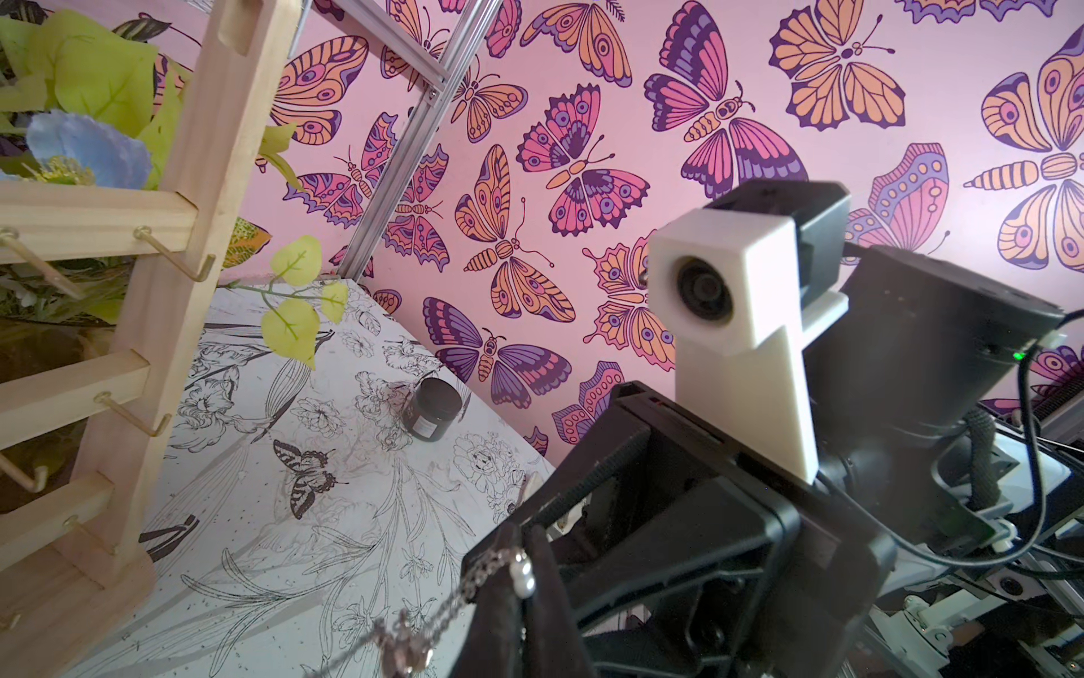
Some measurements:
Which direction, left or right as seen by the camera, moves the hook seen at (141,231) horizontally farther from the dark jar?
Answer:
left
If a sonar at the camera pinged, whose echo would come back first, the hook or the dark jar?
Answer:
the hook
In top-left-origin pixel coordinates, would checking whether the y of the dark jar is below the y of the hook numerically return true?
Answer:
no
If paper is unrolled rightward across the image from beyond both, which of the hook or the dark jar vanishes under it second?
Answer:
the dark jar
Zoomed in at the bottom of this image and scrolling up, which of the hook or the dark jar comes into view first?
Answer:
the dark jar
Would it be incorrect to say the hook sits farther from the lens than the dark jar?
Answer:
yes
